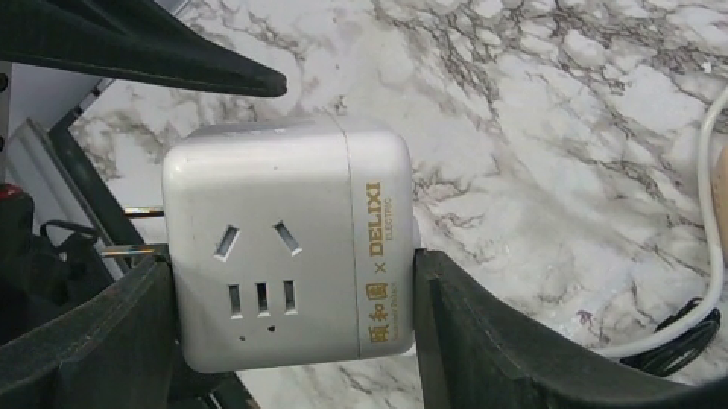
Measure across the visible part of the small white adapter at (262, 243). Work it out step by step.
Actual span ≈ 5.6 cm
Endpoints: (171, 252), (416, 230)
Span in pixels = √((416 − 171)² + (252 − 230)²) = 246 px
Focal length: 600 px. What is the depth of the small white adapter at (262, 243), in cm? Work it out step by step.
Depth = focal length × actual span ÷ span in pixels = 600 × 5.6 ÷ 246 = 13.7 cm
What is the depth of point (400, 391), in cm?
41.0
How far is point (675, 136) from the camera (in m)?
0.403
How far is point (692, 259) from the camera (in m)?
0.370
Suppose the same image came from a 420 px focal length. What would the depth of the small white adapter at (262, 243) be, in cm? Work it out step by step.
Depth = focal length × actual span ÷ span in pixels = 420 × 5.6 ÷ 246 = 9.6 cm
